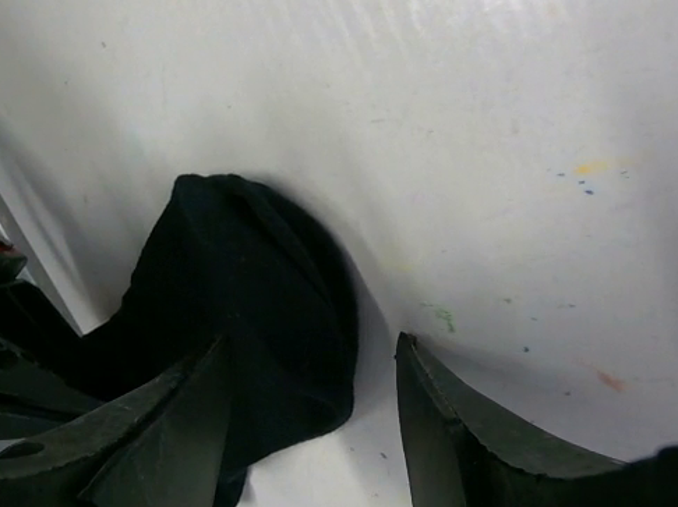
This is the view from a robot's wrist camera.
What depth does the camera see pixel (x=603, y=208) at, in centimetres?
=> Approximately 10 cm.
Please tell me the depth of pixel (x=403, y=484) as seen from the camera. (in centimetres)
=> Maybe 17 cm.
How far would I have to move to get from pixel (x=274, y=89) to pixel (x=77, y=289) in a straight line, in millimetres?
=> 173 mm or so.
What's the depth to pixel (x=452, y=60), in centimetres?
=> Around 11 cm.
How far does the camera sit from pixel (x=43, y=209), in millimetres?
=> Its depth is about 244 mm.
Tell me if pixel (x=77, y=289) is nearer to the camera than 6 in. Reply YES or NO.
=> NO.
